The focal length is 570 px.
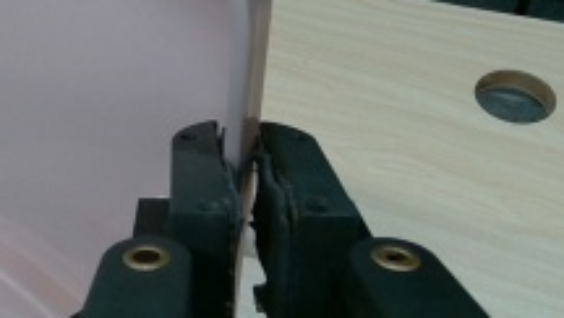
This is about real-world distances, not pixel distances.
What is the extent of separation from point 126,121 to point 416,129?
0.284 metres

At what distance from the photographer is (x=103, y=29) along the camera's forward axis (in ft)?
0.418

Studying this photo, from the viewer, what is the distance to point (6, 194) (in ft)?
0.581

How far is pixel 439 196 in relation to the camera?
1.190ft

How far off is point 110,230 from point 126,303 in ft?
0.360

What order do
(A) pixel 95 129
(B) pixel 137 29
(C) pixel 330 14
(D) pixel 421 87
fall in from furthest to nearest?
(C) pixel 330 14 > (D) pixel 421 87 > (A) pixel 95 129 > (B) pixel 137 29

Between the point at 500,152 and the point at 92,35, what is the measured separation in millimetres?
309

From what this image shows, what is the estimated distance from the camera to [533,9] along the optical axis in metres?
1.379

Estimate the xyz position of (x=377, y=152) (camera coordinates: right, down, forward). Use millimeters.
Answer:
(60, -5, 383)

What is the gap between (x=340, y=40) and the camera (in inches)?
17.65

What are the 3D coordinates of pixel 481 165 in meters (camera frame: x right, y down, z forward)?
(0.121, 0.003, 0.376)

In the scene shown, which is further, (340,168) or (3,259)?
(340,168)

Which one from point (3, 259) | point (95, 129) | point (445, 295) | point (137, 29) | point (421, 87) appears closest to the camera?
point (445, 295)

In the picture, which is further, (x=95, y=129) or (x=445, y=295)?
(x=95, y=129)

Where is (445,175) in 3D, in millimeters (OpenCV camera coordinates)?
(98, 10, 371)

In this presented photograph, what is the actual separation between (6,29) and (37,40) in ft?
0.044

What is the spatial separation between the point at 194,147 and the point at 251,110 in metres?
0.012

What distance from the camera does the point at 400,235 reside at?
0.346 m

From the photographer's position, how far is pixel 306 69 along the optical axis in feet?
1.412

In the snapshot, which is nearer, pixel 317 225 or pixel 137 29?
pixel 317 225

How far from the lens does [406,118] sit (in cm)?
39.9

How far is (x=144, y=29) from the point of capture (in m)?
0.120

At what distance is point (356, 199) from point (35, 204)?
225 millimetres
